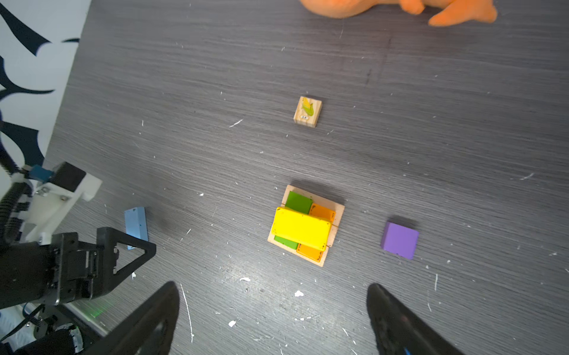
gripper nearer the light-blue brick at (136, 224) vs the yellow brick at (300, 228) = yellow brick
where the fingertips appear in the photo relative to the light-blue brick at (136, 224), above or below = below
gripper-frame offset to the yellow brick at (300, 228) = right: 31 mm, down: 49 mm, forward: 102 mm
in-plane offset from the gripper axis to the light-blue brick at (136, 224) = left: 219 mm, down: 121 mm
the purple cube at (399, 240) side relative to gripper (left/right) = right
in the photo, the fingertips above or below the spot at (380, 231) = below
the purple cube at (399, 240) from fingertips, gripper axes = right: 142 mm, down: 67 mm, forward: 104 mm
